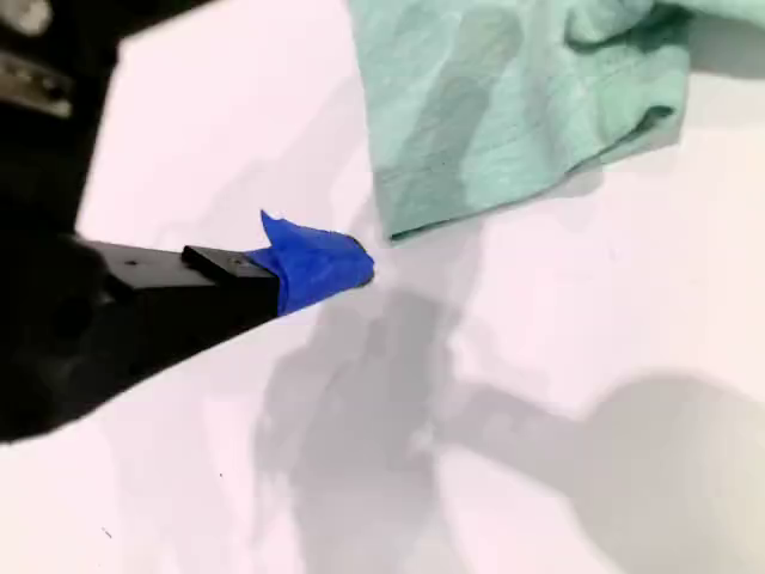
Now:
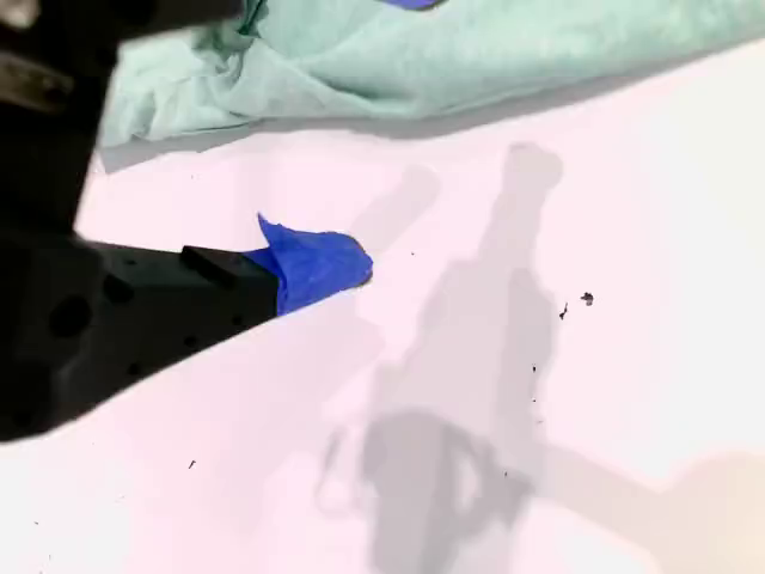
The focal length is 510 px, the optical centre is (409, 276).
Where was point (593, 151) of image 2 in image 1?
out of view
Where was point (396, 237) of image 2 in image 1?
out of view
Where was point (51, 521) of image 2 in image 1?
[262, 556]
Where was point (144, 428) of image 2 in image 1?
[442, 498]
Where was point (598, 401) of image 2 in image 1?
out of view
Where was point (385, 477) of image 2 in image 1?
out of view
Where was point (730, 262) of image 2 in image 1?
out of view
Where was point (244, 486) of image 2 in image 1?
out of view
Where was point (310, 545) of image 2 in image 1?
out of view
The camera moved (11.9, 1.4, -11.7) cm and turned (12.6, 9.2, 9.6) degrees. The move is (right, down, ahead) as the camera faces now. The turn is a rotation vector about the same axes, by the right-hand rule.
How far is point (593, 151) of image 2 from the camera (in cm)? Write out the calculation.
Same point in image 1: out of view, so can't triangulate
Depth ≈ 14.8 cm
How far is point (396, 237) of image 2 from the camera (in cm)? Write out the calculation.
Same point in image 1: out of view, so can't triangulate
Depth ≈ 18.1 cm
